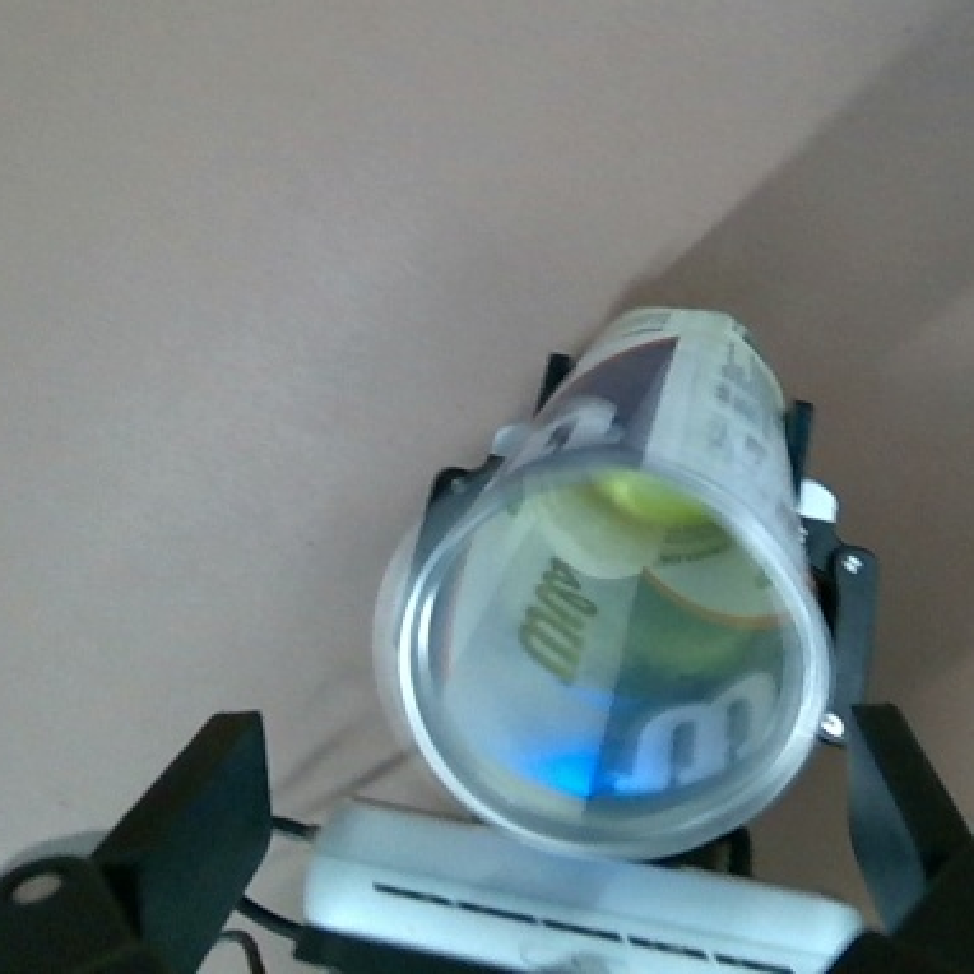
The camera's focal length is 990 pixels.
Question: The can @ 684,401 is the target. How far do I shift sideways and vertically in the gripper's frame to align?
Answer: right 0.023 metres; up 0.049 metres

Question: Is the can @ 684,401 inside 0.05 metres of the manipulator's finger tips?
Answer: no

